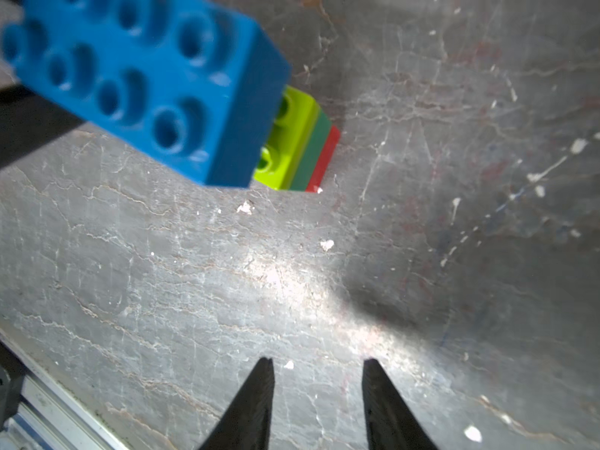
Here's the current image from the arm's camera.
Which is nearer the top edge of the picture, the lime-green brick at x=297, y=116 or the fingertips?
The lime-green brick at x=297, y=116.
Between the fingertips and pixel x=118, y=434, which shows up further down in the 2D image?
Pixel x=118, y=434.
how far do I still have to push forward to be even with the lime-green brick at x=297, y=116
2.9 cm.
